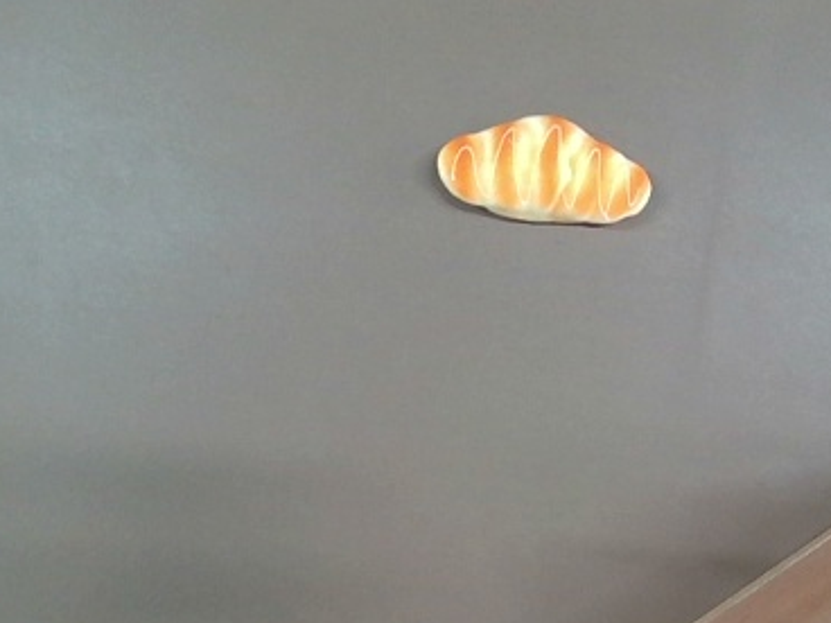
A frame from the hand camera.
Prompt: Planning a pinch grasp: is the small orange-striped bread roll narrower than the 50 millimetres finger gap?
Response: No.

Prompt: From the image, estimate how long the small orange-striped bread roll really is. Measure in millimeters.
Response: Approximately 128 millimetres.

